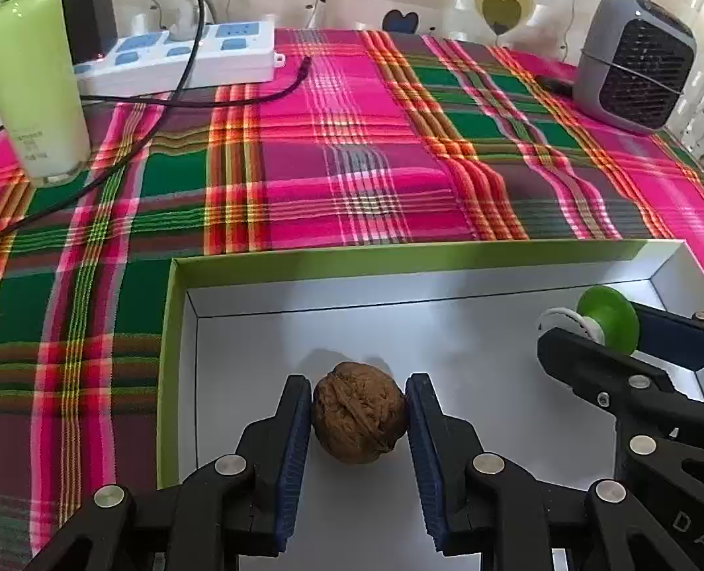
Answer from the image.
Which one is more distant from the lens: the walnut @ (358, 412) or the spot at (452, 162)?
The spot at (452, 162).
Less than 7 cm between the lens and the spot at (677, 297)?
No.
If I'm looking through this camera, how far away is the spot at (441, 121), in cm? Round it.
26 cm.
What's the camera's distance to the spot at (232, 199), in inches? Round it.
7 in.
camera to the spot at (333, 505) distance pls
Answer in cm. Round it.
12 cm.
